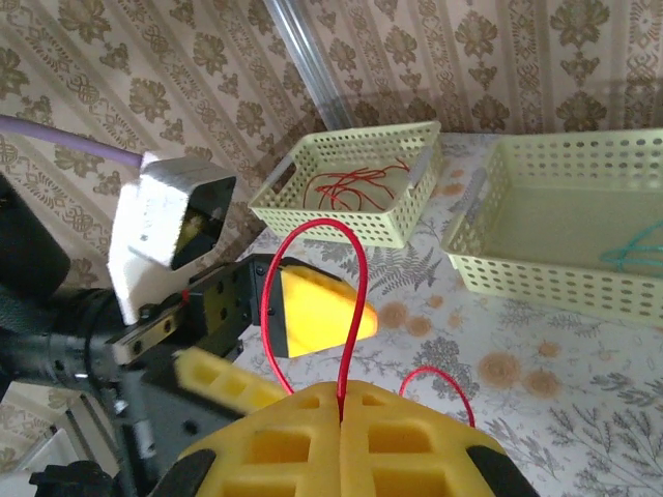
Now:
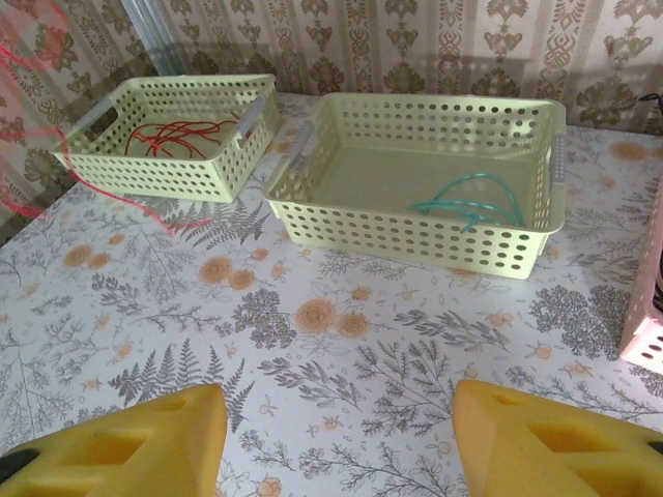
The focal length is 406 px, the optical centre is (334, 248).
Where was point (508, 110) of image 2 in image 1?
out of view
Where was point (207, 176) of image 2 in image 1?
[382, 226]
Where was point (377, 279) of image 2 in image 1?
[566, 334]
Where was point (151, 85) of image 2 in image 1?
[323, 139]
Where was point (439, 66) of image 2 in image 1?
[627, 92]
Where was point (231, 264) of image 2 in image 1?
[407, 310]
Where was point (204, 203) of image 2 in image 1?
[376, 248]
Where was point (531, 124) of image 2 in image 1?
out of view
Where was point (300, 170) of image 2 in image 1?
[474, 218]
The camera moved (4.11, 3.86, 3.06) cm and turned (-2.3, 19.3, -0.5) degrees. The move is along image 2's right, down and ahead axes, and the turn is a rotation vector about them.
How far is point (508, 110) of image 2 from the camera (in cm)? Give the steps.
Same point in image 1: out of view, so can't triangulate
Estimated depth ≈ 48.1 cm
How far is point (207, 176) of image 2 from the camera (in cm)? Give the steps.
Same point in image 1: (382, 226)
Lens distortion: small
Without the rotation = (382, 226) rotated by (2.3, -19.3, 0.5) degrees = (244, 209)
Parallax in x = 244 - 207 = 37 px
Pixels from centre = 244 - 334 = -90 px
Depth = (focal length × move right - pixels from centre × move ahead) / parallax = (406 × 4.11 - (-90) × 3.06) / 37 = (1668.66 - (-275.4)) / 37 = 1944.06 / 37 = 52.5 cm
